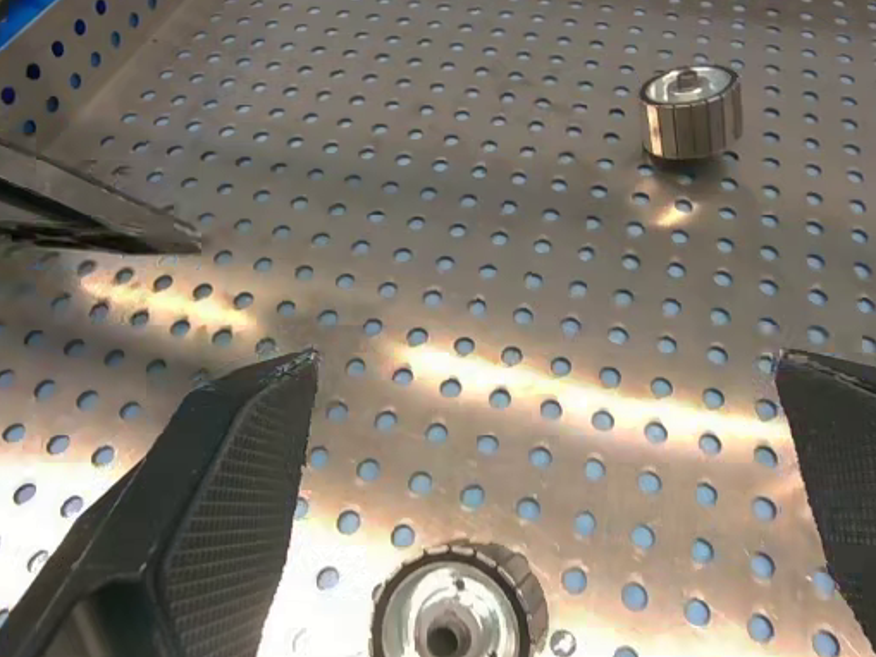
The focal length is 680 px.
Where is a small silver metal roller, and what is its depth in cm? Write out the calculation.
Position in the image: (692, 100)
Edges: (644, 116), (740, 109)
Size in the image = √((740 − 644)² + (116 − 109)²) = 96 px
True size ≈ 3.5 cm
Distance from the camera = focal length × true size / size in the image = 680 × 3.5 / 96 = 24.8 cm
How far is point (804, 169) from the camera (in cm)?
28.0
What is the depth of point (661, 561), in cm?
19.0
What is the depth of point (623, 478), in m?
0.204
